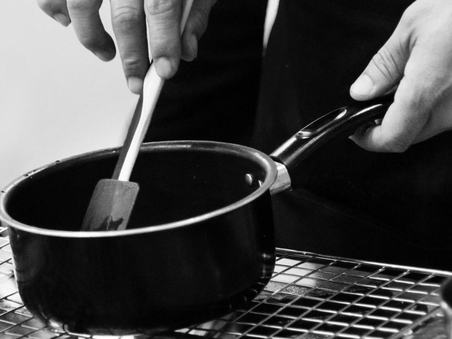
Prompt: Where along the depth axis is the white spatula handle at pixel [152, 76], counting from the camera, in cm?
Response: Around 77.6 centimeters.

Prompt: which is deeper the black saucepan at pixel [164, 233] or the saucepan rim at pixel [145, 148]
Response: The saucepan rim, it's more distant.

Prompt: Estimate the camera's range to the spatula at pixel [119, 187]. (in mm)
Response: 685 millimeters or so.

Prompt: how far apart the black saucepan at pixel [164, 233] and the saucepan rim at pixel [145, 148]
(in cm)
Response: Around 13.1 centimeters, point to point.

